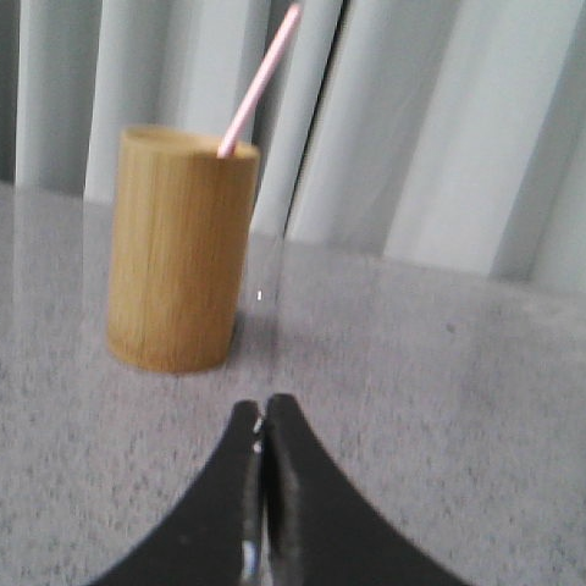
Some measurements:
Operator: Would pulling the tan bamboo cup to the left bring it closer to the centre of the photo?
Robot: No.
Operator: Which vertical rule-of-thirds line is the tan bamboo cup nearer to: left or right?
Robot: Left.
